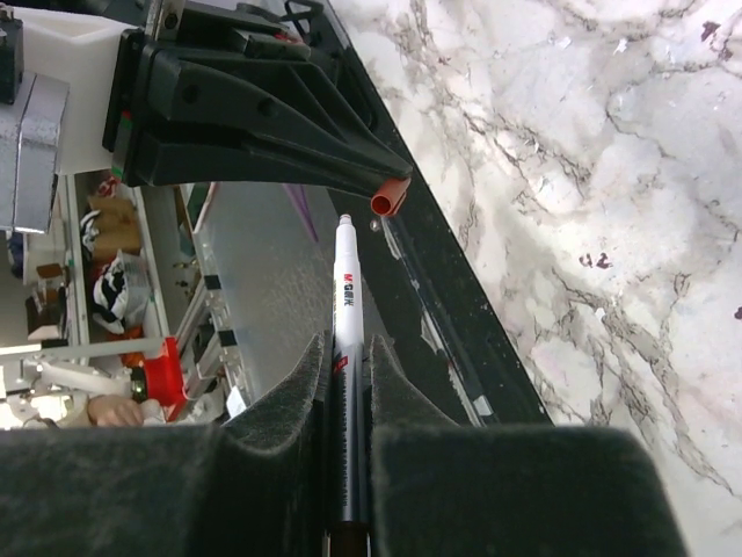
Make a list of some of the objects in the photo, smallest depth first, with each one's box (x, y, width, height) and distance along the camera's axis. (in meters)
- clear plastic bag: [93, 251, 58, 83], 2.066 m
- cardboard box: [88, 197, 53, 66], 2.245 m

